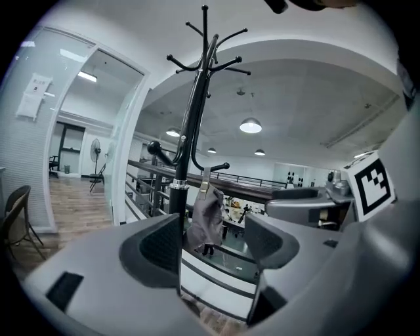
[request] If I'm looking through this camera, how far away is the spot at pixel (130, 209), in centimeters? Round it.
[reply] 127 cm
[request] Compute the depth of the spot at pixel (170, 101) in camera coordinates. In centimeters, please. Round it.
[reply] 301 cm
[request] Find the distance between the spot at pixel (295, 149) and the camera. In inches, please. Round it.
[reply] 176 in
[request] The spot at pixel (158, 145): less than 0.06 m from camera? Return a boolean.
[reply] false
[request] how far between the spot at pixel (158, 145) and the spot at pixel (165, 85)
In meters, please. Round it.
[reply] 1.60 m
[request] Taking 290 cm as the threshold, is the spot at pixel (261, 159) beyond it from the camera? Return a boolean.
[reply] true
